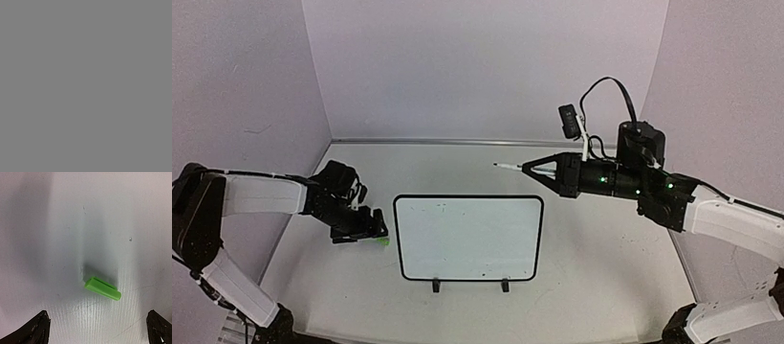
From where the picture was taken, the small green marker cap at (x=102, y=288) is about 12.2 cm away.
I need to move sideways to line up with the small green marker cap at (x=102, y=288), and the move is 0.3 cm right.
